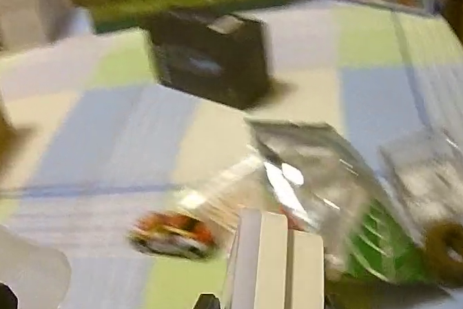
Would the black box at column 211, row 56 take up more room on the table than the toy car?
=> yes
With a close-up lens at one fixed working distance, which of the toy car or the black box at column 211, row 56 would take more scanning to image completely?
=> the black box
